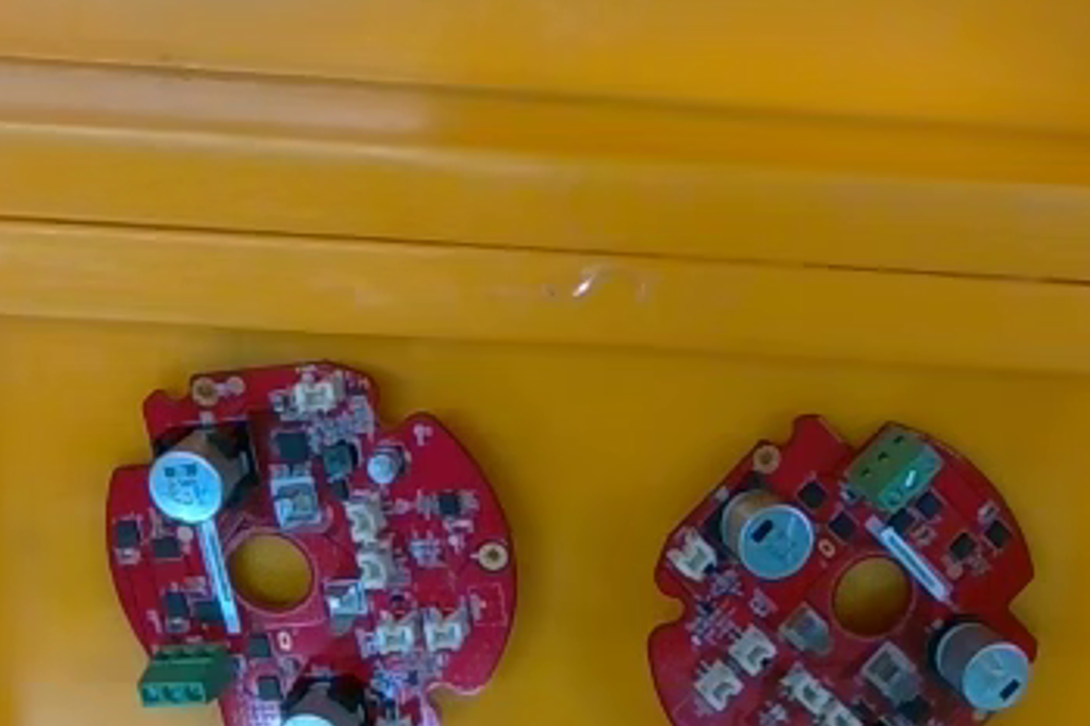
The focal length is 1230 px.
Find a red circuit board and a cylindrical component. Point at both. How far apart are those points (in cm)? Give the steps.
Red circuit board: pixel (761, 687), depth ≈ 27.6 cm
Cylindrical component: pixel (979, 665), depth ≈ 26.9 cm
Gap across the image ≈ 4.7 cm
Depth gap = 27.6 - 26.9 = 0.7 cm
Total distance = sqrt(gap across the image^2 + depth gap^2) = sqrt(4.7^2 + 0.7^2) = 4.8 cm
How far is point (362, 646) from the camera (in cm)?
27.0
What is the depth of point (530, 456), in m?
0.269
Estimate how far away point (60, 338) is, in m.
0.256
